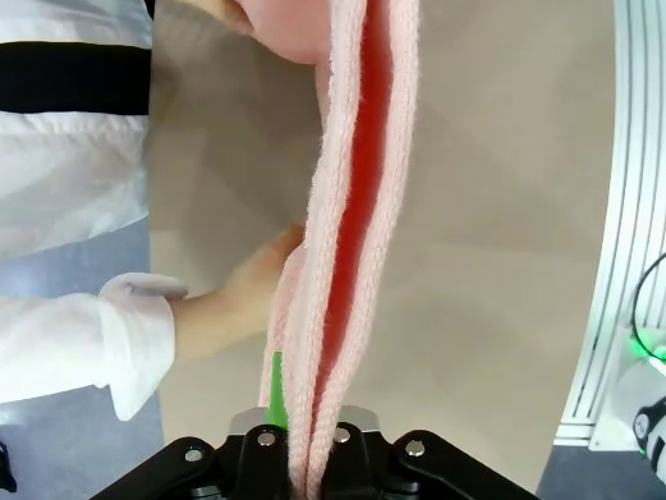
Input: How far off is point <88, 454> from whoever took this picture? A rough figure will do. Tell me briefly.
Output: Close to 1918 millimetres.
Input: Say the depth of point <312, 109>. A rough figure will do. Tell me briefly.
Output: 539 millimetres or so.
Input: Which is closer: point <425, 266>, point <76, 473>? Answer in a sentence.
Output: Point <425, 266> is in front.
